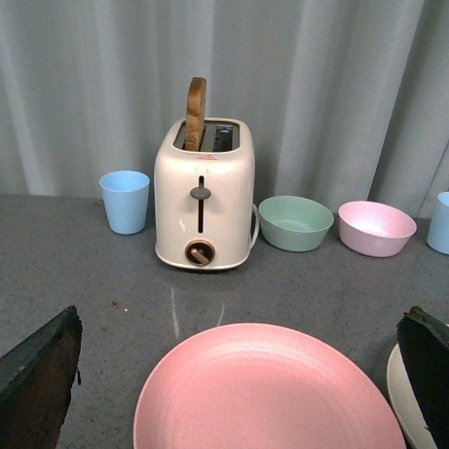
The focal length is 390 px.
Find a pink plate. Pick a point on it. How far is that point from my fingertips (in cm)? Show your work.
Where the fingertips would meet: at (238, 321), depth ≈ 10.2 cm
Pink plate: at (269, 398), depth ≈ 38.5 cm
Ahead = object depth − fingertip depth = 38.5 − 10.2 = 28.3 cm
Right of the fingertips ≈ 5.6 cm
Down from the fingertips ≈ 13.7 cm
Total distance = √(ahead² + right² + down²) = √(28.3² + 5.6² + 13.7²) = 31.9 cm
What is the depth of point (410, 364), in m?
0.094
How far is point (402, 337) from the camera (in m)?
0.098
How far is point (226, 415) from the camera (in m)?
0.368
